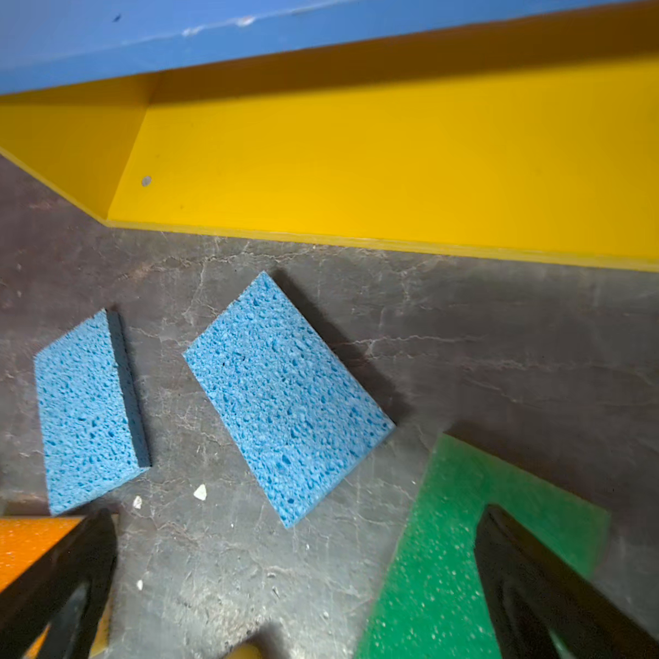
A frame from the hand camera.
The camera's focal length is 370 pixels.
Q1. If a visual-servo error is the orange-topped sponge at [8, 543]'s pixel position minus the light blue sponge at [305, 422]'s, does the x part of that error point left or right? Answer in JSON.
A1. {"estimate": "left"}

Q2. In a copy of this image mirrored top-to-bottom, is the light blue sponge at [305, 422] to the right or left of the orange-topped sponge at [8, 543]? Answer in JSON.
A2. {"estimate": "right"}

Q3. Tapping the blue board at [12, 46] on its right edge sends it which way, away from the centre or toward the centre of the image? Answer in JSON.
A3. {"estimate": "away from the centre"}

